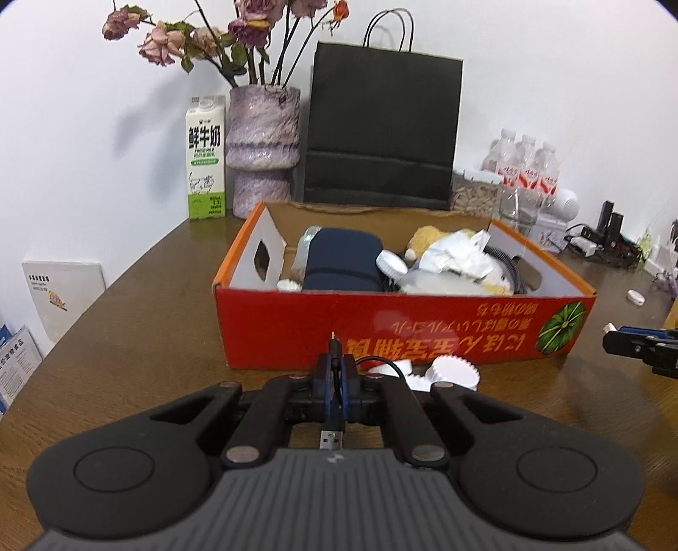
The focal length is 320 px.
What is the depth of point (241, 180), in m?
0.522
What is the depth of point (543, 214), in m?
0.568
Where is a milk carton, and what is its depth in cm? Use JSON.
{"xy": [206, 155], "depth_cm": 50.1}
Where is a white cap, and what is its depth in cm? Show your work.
Position in the image: (389, 262)
Edge pixels: (379, 254), (403, 276)
Apparent size = sqrt((403 - 379)**2 + (276 - 254)**2) = 33 px
Actual size ~ 2.9 cm
Distance from the camera = focal length * actual size / apparent size = 320 * 2.9 / 33 = 28.1 cm
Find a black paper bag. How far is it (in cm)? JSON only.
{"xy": [384, 109], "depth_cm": 46.5}
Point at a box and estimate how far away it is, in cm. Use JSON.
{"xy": [269, 329], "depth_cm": 20.6}
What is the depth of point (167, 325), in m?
0.265
